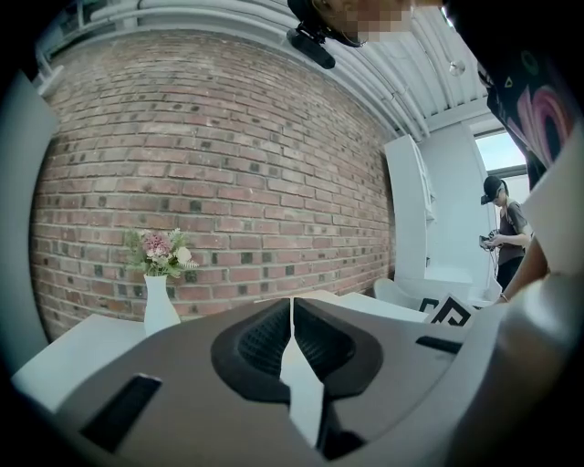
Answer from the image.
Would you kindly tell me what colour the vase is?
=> White
I'm wondering how far point (220, 180) is from the brick wall at (229, 165). I need it in centimeters. A rough figure will do.
=> 7 centimetres.
What distance separates the brick wall at (229, 165) from the camera? I need it in centimeters. A rough figure will do.
=> 48 centimetres.
Find the distance between point (261, 285) and the camera. I need it in centimeters. A rough figure will do.
=> 52 centimetres.
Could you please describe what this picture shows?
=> A wide-angle view past a gripper's dark jaws shows a room with a brick wall, a white vase of flowers, someone leaning in close at the right, and another person standing by a window in the background.
Point (196, 157) — depth? I need it in centimeters. A rough figure will do.
=> 42 centimetres.
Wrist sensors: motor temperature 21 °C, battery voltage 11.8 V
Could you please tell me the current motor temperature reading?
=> The motor temperature is 21 °C.
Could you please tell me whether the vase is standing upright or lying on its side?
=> The vase is standing upright.
